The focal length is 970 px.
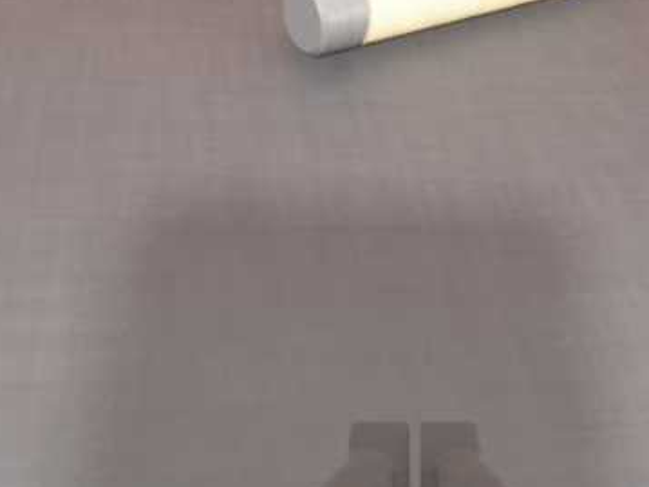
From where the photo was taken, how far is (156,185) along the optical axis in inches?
6.38

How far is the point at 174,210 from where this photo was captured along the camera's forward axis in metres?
0.16

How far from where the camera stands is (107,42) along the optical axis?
19.2cm

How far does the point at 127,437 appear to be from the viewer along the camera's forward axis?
126mm

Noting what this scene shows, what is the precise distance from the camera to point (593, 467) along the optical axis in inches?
5.07

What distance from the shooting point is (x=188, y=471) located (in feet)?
0.40

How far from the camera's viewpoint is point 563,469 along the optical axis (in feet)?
0.42

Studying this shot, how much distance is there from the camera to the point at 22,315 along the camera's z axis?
13.9 cm

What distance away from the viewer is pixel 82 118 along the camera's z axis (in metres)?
0.17
